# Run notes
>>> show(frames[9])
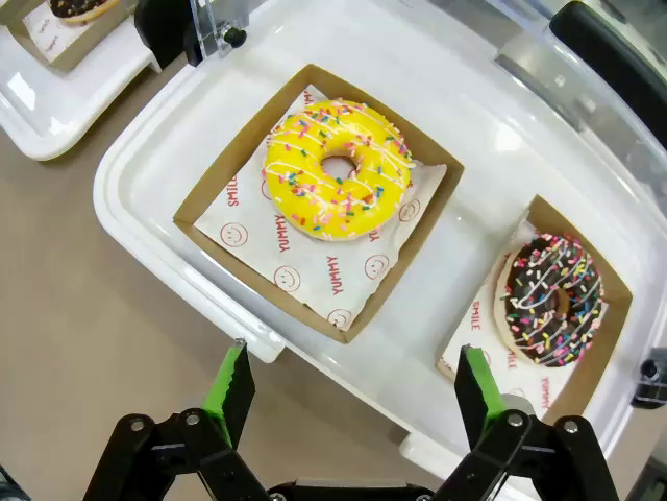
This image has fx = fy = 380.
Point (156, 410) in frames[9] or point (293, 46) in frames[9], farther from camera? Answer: point (293, 46) in frames[9]
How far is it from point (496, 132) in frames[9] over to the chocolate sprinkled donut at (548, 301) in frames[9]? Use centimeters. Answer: 14.4
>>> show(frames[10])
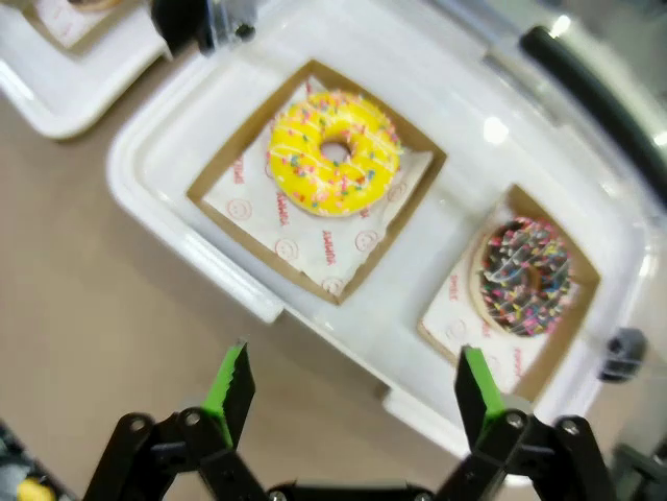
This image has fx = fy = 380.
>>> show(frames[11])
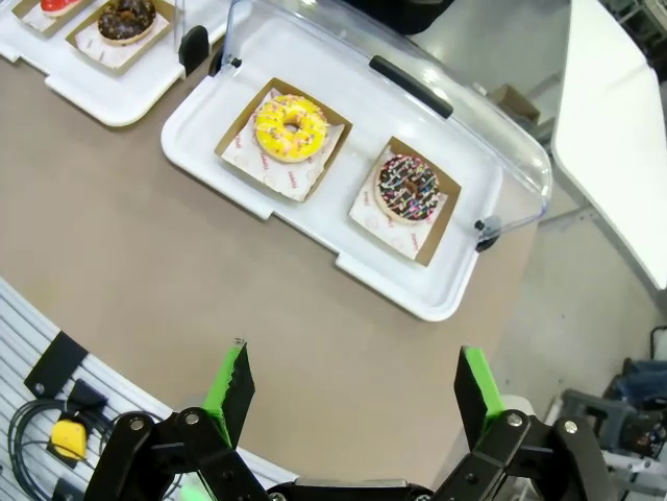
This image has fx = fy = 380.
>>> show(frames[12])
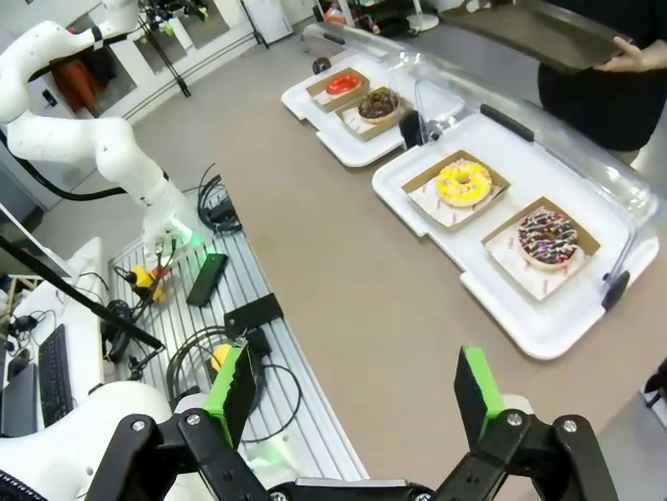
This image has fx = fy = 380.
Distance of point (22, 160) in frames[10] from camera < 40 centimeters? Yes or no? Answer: Yes.
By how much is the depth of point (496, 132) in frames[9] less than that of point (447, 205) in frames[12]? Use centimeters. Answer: 34.5
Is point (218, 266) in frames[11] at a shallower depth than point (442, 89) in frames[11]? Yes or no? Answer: No.
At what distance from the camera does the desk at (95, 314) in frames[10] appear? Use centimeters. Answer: 25.4
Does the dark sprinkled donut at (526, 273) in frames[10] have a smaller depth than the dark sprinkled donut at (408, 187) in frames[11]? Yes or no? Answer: Yes.
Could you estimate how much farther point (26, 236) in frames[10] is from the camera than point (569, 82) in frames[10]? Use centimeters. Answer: 14.6
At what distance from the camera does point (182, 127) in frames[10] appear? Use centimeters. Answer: 26.5
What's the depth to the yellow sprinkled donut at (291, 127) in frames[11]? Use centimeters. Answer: 48.9
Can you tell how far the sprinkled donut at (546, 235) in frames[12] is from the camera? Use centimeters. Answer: 49.8
